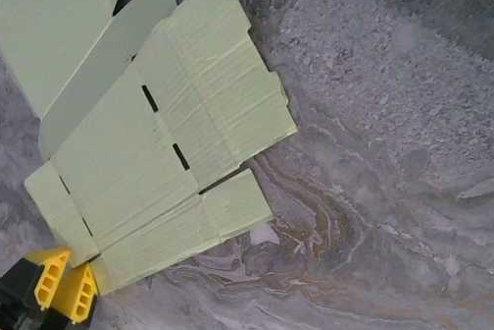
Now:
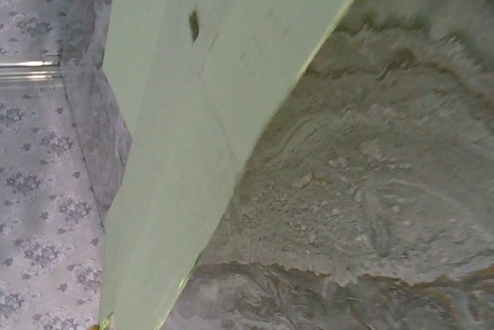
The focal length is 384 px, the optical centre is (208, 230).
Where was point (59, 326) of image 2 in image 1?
out of view
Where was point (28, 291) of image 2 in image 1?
out of view
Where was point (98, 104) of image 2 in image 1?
out of view
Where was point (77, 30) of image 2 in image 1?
out of view
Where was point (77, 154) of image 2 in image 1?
out of view
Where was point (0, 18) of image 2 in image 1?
out of view
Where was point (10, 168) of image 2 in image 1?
out of view
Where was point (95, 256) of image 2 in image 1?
out of view
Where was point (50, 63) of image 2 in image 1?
out of view
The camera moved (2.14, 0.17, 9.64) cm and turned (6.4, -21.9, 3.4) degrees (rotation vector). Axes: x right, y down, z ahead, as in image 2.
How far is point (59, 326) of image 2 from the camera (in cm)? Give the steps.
Same point in image 1: out of view, so can't triangulate
Depth by eye: about 57.8 cm
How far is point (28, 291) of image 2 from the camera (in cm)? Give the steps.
Same point in image 1: out of view, so can't triangulate
Depth by eye: about 57.1 cm
